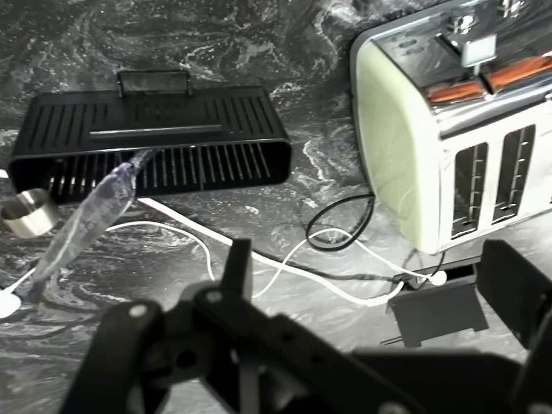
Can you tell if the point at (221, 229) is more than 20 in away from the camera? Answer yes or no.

yes

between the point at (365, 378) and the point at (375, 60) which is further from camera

the point at (375, 60)

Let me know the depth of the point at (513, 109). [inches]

15.6 in

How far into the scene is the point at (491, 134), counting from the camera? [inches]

15.9 in

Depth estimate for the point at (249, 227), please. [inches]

27.0 in

